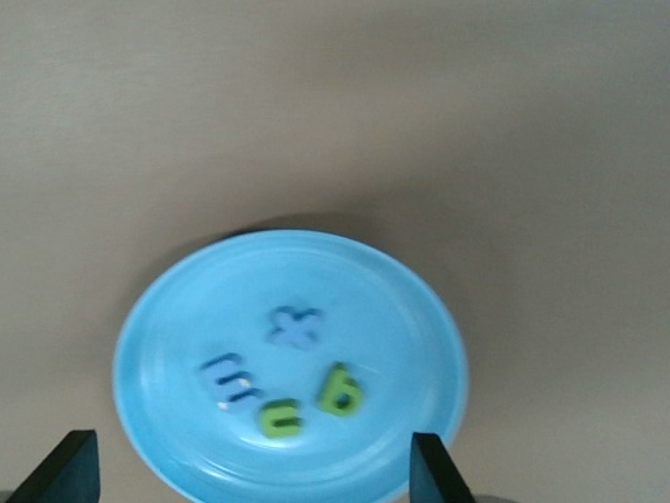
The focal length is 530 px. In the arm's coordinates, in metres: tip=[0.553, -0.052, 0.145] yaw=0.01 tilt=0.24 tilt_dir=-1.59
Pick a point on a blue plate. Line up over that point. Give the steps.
Blue plate: pixel (285, 360)
Going straight down, the gripper lands at: (270, 287)
Error right in the image ~ 0.008 m
Error up in the image ~ -0.048 m
Image right, in the arm's axes = (cos(yaw), sin(yaw)) = (cos(0.01), sin(0.01)) = (1.000, 0.010)
Image up, in the arm's axes = (-sin(yaw), cos(yaw)) = (-0.010, 1.000)
Move = error right * image right + error up * image up = 0.008 * (1.000, 0.010) + (-0.048) * (-0.010, 1.000) = (0.008, -0.048) m
Target = tip + move = (0.553, -0.052) + (0.008, -0.048) = (0.561, -0.100) m
Distance to move = sqrt(0.008**2 + (-0.048)**2) = 0.049 m
Lined up already (within 0.02 m)? 0.049 >= 0.02, so no
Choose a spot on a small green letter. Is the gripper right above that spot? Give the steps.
Small green letter: pixel (342, 394)
Going straight down, the gripper lands at: (270, 287)
Error right in the image ~ 0.042 m
Error up in the image ~ -0.071 m
Image right, in the arm's axes = (cos(yaw), sin(yaw)) = (cos(0.01), sin(0.01)) = (1.000, 0.010)
Image up, in the arm's axes = (-sin(yaw), cos(yaw)) = (-0.010, 1.000)
Move = error right * image right + error up * image up = 0.042 * (1.000, 0.010) + (-0.071) * (-0.010, 1.000) = (0.043, -0.071) m
Target = tip + move = (0.553, -0.052) + (0.043, -0.071) = (0.596, -0.123) m
Distance to move = sqrt(0.043**2 + (-0.071)**2) = 0.083 m
Lined up (within 0.02 m)? 0.083 >= 0.02, so no
